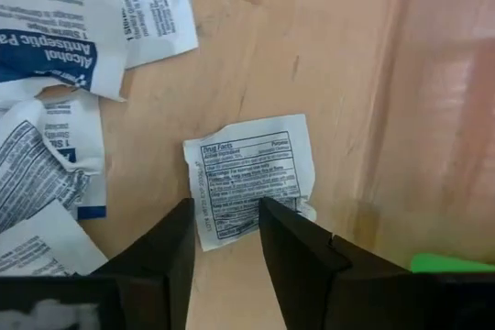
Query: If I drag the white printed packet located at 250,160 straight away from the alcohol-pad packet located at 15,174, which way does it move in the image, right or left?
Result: right
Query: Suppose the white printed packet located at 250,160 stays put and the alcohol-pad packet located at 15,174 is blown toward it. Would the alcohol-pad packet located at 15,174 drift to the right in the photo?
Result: yes
